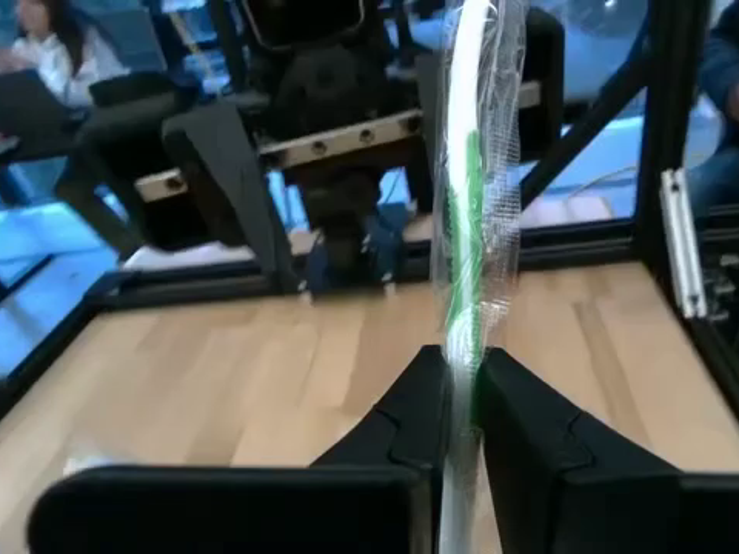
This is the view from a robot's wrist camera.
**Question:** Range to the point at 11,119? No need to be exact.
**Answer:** 203 centimeters from the camera.

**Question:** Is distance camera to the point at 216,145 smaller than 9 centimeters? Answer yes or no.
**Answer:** no

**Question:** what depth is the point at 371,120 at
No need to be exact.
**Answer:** Estimated at 21 centimeters.

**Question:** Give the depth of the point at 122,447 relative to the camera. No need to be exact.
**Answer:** Close to 50 centimeters.

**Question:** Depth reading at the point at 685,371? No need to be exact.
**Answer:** I'd say 42 centimeters.

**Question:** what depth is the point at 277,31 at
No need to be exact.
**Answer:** Around 21 centimeters.

